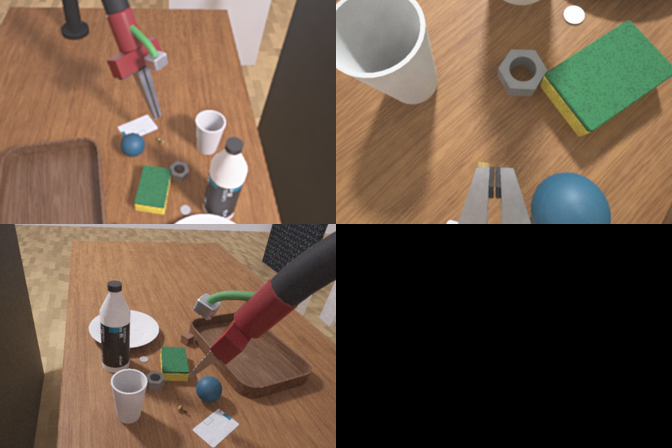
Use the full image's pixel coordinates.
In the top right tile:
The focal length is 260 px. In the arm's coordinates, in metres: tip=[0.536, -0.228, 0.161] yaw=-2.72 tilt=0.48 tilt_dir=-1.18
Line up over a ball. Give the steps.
Ball: at (569, 201)
Going straight down, the gripper lands at: (493, 175)
Error right in the image ≈ 0.051 m
Error up in the image ≈ -0.016 m
Image right, in the arm's axes = (cos(yaw), sin(yaw)) = (cos(-2.72), sin(-2.72)) = (-0.912, -0.409)
Image up, in the arm's axes = (-sin(yaw), cos(yaw)) = (0.409, -0.912)
Move = error right * image right + error up * image up = 0.051 * (-0.912, -0.409) + (-0.016) * (0.409, -0.912) = (-0.053, -0.006) m
Goal = tip + move = (0.536, -0.228) + (-0.053, -0.006) = (0.483, -0.234) m
Distance to move = sqrt((-0.053)^2 + (-0.006)^2) = 0.053 m
Lined up before the move (within 0.02 m)? 0.053 >= 0.02, so no
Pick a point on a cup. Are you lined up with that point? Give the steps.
Cup: at (382, 43)
Going straight down, the gripper lands at: (493, 175)
Error right in the image ≈ -0.096 m
Error up in the image ≈ 0.107 m
Image right, in the arm's axes = (cos(yaw), sin(yaw)) = (cos(-2.72), sin(-2.72)) = (-0.912, -0.409)
Image up, in the arm's axes = (-sin(yaw), cos(yaw)) = (0.409, -0.912)
Move = error right * image right + error up * image up = -0.096 * (-0.912, -0.409) + 0.107 * (0.409, -0.912) = (0.131, -0.058) m
Goal = tip + move = (0.536, -0.228) + (0.131, -0.058) = (0.667, -0.286) m
Distance to move = sqrt(0.131^2 + (-0.058)^2) = 0.143 m
Lined up (within 0.02 m)? 0.143 >= 0.02, so no
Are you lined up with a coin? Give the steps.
Coin: at (573, 15)
Going straight down, the gripper lands at: (493, 175)
Error right in the image ≈ 0.082 m
Error up in the image ≈ 0.164 m
Image right, in the arm's axes = (cos(yaw), sin(yaw)) = (cos(-2.72), sin(-2.72)) = (-0.912, -0.409)
Image up, in the arm's axes = (-sin(yaw), cos(yaw)) = (0.409, -0.912)
Move = error right * image right + error up * image up = 0.082 * (-0.912, -0.409) + 0.164 * (0.409, -0.912) = (-0.008, -0.183) m
Goal = tip + move = (0.536, -0.228) + (-0.008, -0.183) = (0.528, -0.411) m
Distance to move = sqrt((-0.008)^2 + (-0.183)^2) = 0.183 m
Lined up (within 0.02 m)? 0.183 >= 0.02, so no
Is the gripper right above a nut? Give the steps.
Nut: at (524, 61)
Going straight down, the gripper lands at: (493, 175)
Error right in the image ≈ 0.029 m
Error up in the image ≈ 0.105 m
Image right, in the arm's axes = (cos(yaw), sin(yaw)) = (cos(-2.72), sin(-2.72)) = (-0.912, -0.409)
Image up, in the arm's axes = (-sin(yaw), cos(yaw)) = (0.409, -0.912)
Move = error right * image right + error up * image up = 0.029 * (-0.912, -0.409) + 0.105 * (0.409, -0.912) = (0.016, -0.108) m
Goal = tip + move = (0.536, -0.228) + (0.016, -0.108) = (0.552, -0.336) m
Distance to move = sqrt(0.016^2 + (-0.108)^2) = 0.109 m
Lined up (within 0.02 m)? 0.109 >= 0.02, so no
